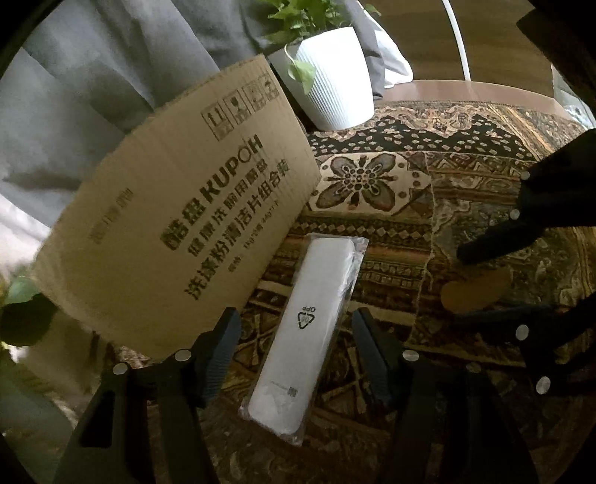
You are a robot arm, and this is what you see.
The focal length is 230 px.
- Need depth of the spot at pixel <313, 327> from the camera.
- 0.134 m.
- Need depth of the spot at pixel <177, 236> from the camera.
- 0.121 m.
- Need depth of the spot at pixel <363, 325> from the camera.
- 0.098 m.
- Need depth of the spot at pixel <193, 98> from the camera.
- 0.106 m.
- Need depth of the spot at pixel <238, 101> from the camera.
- 0.133 m.
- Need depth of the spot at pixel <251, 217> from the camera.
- 0.168 m.
